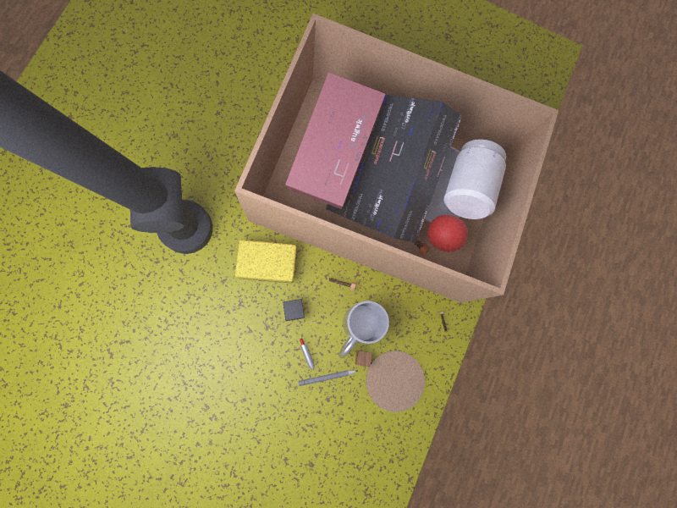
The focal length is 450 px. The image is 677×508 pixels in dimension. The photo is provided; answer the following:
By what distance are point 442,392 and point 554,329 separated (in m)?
1.206

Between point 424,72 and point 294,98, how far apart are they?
212 millimetres

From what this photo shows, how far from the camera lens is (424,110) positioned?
2.100 ft

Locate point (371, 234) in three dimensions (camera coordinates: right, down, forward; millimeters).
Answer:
(59, -35, 796)

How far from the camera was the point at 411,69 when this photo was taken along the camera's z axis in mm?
702

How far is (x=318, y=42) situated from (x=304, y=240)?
0.321 m

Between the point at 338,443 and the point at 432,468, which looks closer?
the point at 338,443

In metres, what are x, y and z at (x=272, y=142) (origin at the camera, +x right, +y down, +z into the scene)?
(-0.104, -0.174, 0.699)

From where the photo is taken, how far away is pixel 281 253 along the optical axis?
742 millimetres

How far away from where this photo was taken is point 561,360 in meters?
1.742

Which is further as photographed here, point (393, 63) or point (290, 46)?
point (290, 46)

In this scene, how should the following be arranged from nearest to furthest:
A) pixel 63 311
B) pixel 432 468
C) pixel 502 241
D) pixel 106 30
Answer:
pixel 502 241, pixel 63 311, pixel 106 30, pixel 432 468

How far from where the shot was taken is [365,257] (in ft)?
2.372

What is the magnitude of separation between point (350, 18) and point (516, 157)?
16.42 inches

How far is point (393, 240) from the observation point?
797mm

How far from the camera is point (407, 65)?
69.8cm

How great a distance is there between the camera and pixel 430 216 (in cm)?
79.4

